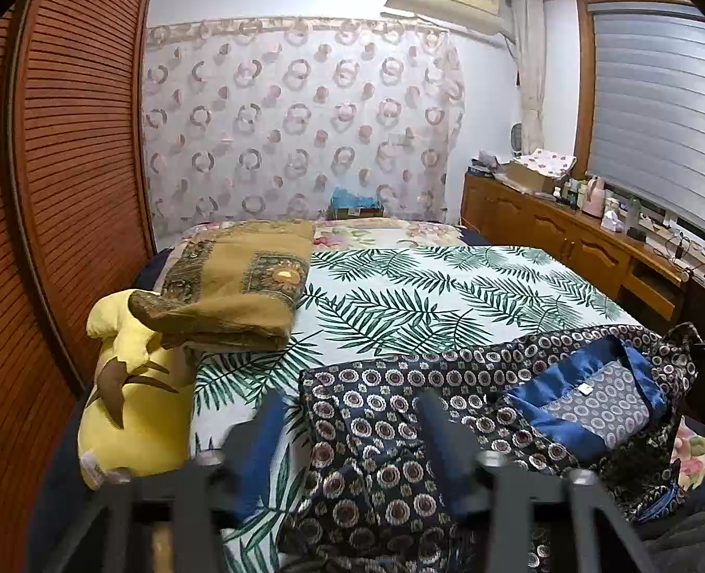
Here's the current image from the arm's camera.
Does the bed at (437, 301) appear closer to the camera than the point at (483, 201) in this picture? Return a boolean.

true

Camera-to-yellow plush toy at (134, 400) range? Tell me briefly.

12.5 inches from the camera.

is the point at (255, 262) nearer to camera compared to the point at (569, 128)
Return a boolean.

true

Is the camera closer to the folded brown blanket at (238, 285) than to the point at (337, 173)? Return a boolean.

true

Locate a patterned garment and estimate the distance from the camera (inches).

(463, 411), 9.7 inches

Can you estimate how far the point at (479, 388) is from the point at (355, 206)? Tell me briefly.

Looks like 76.9 inches.

